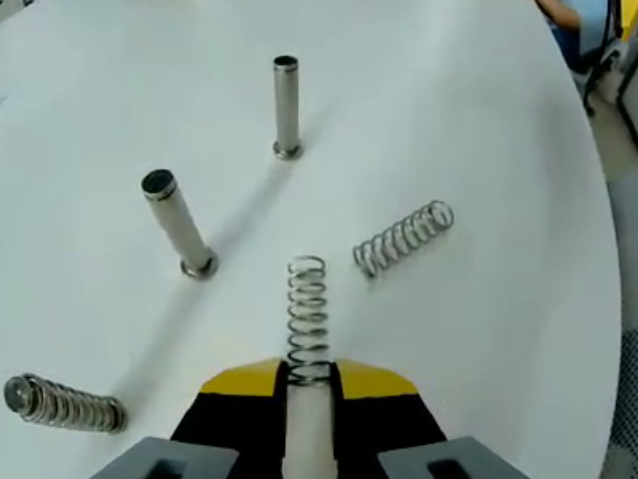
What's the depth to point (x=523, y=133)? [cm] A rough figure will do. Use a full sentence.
The z-distance from the camera to point (x=523, y=133) is 22 centimetres.

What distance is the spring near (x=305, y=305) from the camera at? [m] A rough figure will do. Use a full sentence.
The z-distance from the camera to the spring near (x=305, y=305) is 0.14 metres.

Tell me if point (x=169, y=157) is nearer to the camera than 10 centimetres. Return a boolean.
False

